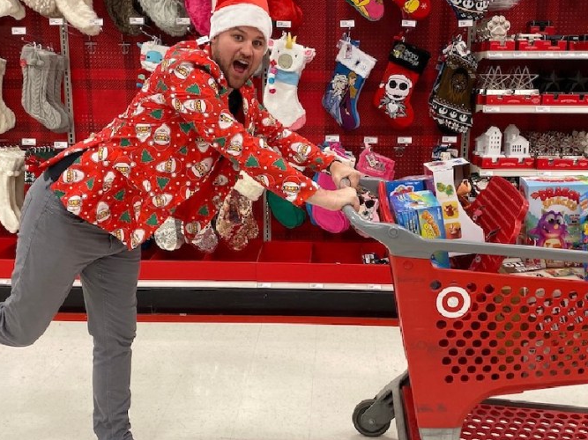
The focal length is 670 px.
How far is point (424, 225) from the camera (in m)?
1.919
